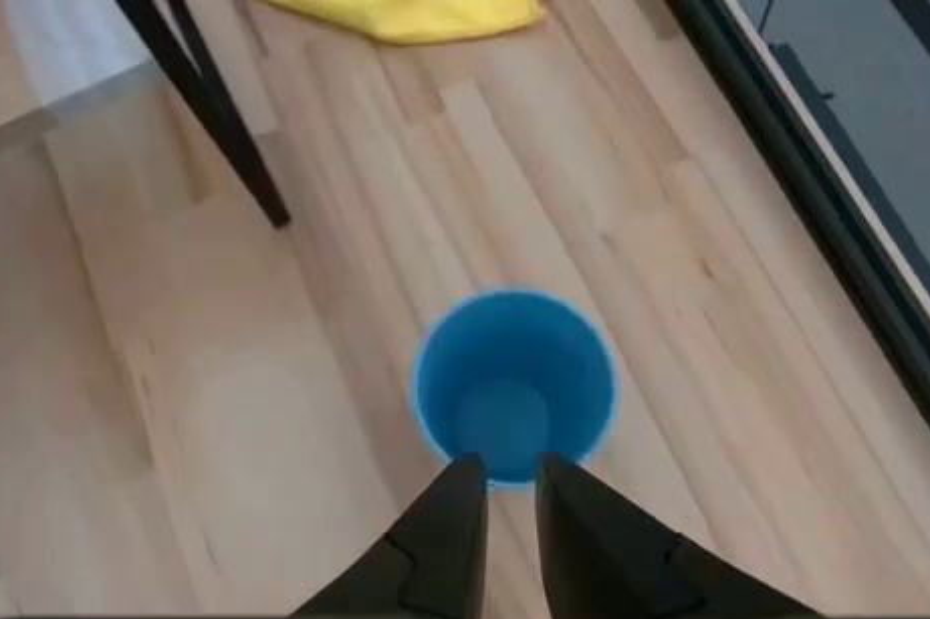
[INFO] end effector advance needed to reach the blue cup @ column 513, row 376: 23 centimetres
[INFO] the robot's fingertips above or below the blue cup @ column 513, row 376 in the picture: below
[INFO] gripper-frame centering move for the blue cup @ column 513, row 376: right: 2 centimetres and down: 7 centimetres
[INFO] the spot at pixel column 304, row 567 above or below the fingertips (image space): below
